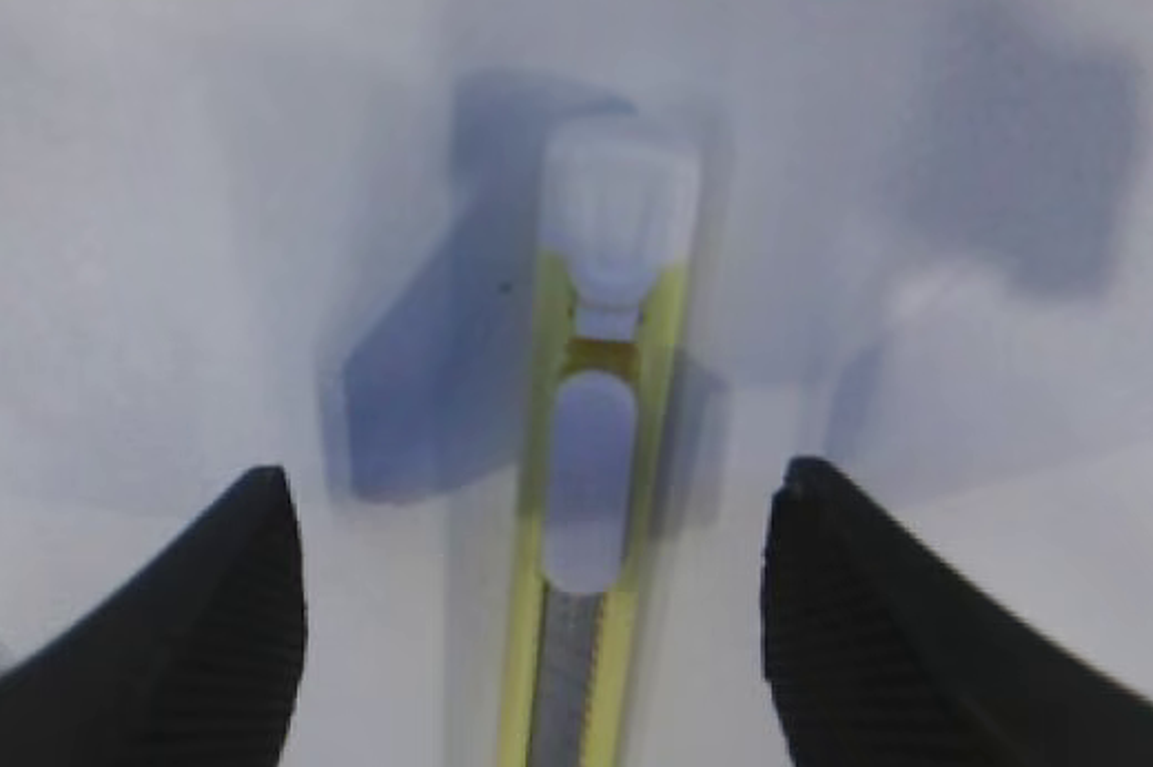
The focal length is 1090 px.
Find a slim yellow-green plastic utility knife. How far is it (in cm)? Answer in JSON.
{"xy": [617, 176], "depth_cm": 10.3}
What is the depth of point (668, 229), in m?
0.105
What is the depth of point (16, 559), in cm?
13.8
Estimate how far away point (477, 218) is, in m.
0.115
